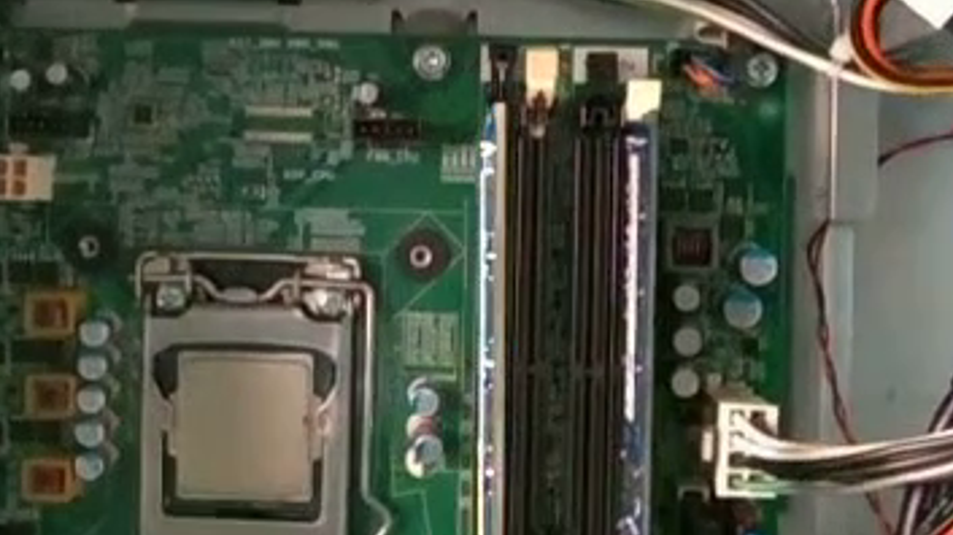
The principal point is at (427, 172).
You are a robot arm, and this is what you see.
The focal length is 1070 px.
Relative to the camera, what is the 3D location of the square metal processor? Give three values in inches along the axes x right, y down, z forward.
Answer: (-1.6, 2.2, 9.2)
